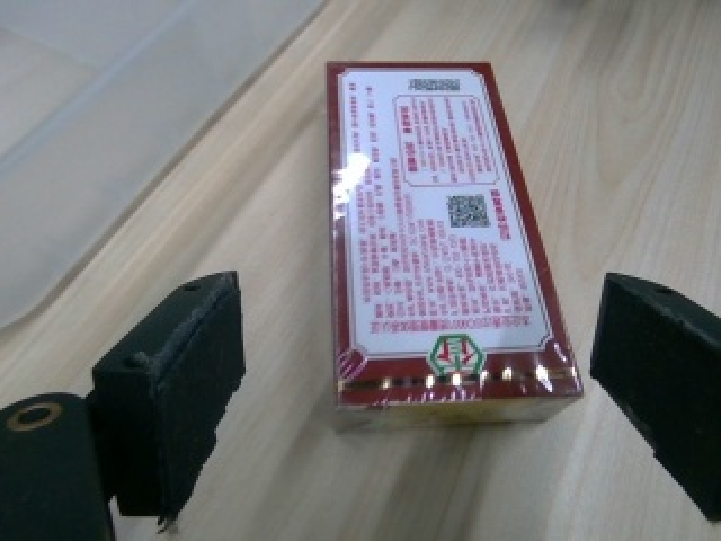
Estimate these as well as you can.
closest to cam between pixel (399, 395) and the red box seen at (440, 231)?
Pixel (399, 395)
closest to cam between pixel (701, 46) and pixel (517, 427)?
Pixel (517, 427)
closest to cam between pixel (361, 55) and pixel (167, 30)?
Pixel (167, 30)
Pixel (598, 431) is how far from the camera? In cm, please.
13.4 centimeters
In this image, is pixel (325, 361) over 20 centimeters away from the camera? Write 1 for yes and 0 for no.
0
